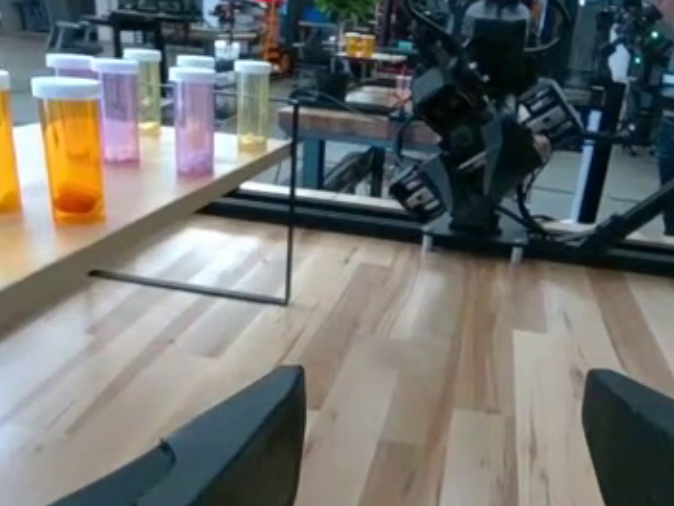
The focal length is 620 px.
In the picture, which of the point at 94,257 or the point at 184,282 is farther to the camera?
the point at 184,282

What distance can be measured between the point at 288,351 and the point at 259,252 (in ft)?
0.75

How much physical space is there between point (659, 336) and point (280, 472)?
54.9 cm

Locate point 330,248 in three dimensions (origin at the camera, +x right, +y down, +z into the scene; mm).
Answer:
(-6, -5, 724)

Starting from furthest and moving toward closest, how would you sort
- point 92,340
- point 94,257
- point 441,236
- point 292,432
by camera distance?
point 441,236
point 92,340
point 94,257
point 292,432

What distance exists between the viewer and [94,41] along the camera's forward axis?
201.60 inches

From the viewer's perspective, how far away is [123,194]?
1.131 feet

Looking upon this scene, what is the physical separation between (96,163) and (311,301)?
310mm

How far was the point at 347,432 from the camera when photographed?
0.39 m

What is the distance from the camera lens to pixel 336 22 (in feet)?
6.37

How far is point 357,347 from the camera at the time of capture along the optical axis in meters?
0.50

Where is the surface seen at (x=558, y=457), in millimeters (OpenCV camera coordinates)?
(140, 129, 374)

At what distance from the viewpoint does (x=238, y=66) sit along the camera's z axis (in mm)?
474

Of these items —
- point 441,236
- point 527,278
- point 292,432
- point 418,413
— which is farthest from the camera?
point 441,236

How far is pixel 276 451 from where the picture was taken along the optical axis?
0.280 feet

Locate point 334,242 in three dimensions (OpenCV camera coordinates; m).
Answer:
(-0.002, -0.012, 0.740)

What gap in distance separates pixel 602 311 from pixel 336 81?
1559mm

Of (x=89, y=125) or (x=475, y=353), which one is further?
(x=475, y=353)

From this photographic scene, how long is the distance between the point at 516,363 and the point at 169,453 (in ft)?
1.47

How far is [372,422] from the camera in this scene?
0.40m

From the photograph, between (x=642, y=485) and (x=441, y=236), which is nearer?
(x=642, y=485)

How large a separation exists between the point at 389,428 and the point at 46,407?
8.61 inches

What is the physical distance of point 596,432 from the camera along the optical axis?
9.6 centimetres
